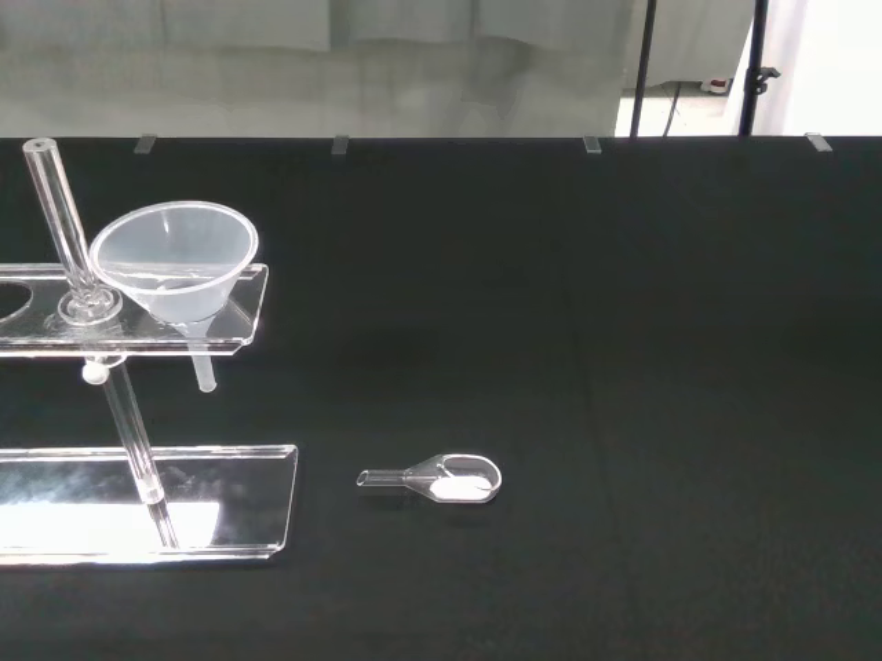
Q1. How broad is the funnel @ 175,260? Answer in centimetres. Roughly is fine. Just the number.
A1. 7

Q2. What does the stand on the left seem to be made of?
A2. Clear plastic, probably acrylic

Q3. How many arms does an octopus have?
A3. Eight

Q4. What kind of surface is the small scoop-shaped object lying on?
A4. A plain black tabletop or cloth

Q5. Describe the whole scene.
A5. A clear stand on the left holds a translucent funnel over a black surface, and a small transparent scoop-like item with a short handle lies to its right. Behind the black surface are a greyish hanging cloth, dark thin poles and a bright white area.

